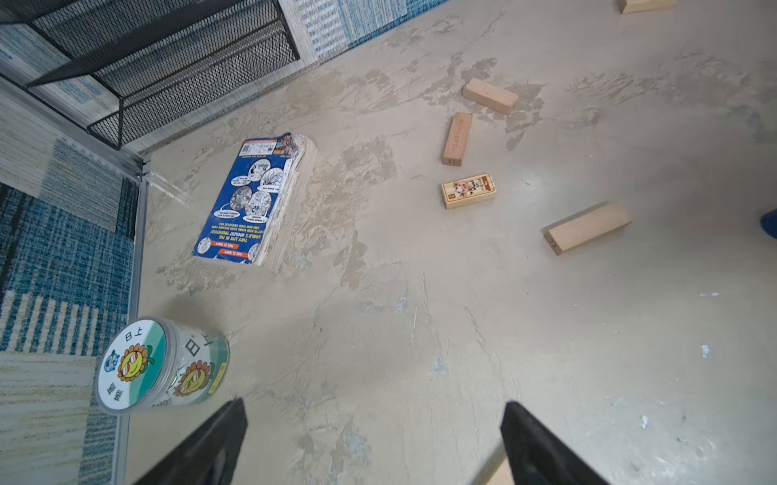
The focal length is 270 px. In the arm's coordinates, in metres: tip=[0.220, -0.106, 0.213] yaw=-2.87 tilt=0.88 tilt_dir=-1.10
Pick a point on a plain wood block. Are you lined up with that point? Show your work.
Plain wood block: pixel (484, 93)
Where the gripper would land if lowered vertically: (418, 366)
Gap right in the picture ~ 0.117 m
Gap up in the picture ~ 0.329 m
Picture right, in the arm's axes = (cos(yaw), sin(yaw)) = (cos(-2.87), sin(-2.87)) = (-0.963, -0.268)
Picture up, in the arm's axes = (-sin(yaw), cos(yaw)) = (0.268, -0.963)
Move = gap right * picture right + gap up * picture up = 0.117 * (-0.963, -0.268) + 0.329 * (0.268, -0.963) = (-0.024, -0.348) m
New position = tip + move = (0.220, -0.106) + (-0.024, -0.348) = (0.196, -0.454) m
Distance to move = sqrt((-0.024)**2 + (-0.348)**2) = 0.349 m
Lined up (within 0.02 m)? 0.349 >= 0.02, so no
